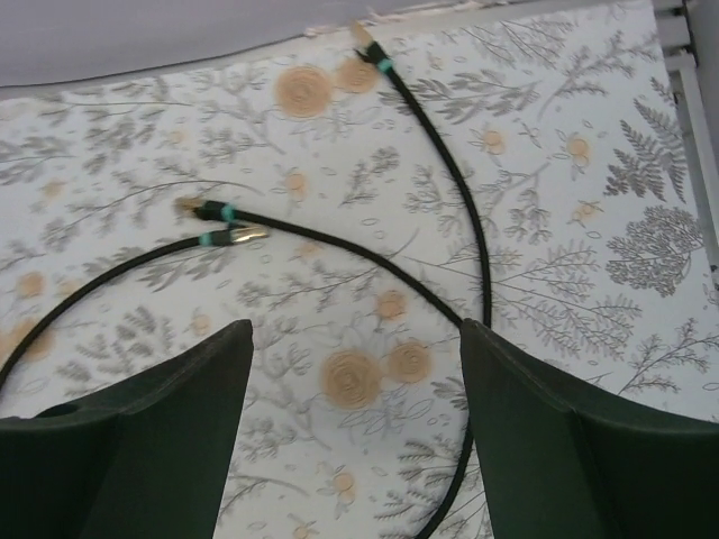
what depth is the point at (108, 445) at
6.5 centimetres
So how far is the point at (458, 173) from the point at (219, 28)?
19.3 centimetres
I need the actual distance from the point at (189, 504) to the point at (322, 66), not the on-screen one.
29.5 centimetres
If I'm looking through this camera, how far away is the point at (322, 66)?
31.3 centimetres
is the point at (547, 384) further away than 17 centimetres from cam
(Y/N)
N
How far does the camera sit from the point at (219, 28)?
30.2 centimetres
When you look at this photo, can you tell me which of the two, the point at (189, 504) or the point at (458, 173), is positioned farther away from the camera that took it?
the point at (458, 173)
